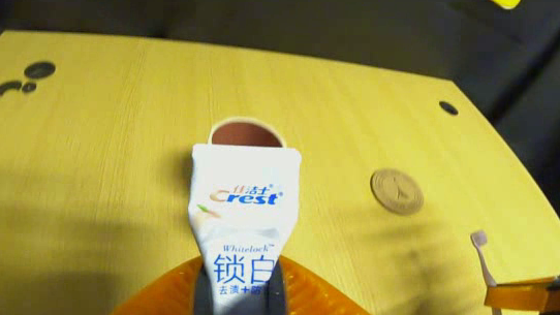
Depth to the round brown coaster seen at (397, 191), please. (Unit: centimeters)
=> Measured from the camera, the round brown coaster seen at (397, 191) is 45.6 cm away.
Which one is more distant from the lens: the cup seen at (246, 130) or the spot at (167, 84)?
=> Between the cup seen at (246, 130) and the spot at (167, 84), the object deeper in the scene is the spot at (167, 84).
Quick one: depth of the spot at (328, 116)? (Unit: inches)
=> Measured from the camera, the spot at (328, 116) is 21.0 in away.
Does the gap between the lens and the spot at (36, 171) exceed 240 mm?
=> yes
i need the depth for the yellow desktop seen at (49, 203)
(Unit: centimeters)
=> The z-distance from the camera to the yellow desktop seen at (49, 203) is 28.0 cm.
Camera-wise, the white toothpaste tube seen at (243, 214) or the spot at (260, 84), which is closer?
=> Looking at the white toothpaste tube seen at (243, 214) and the spot at (260, 84), the camera sits closer to the white toothpaste tube seen at (243, 214).
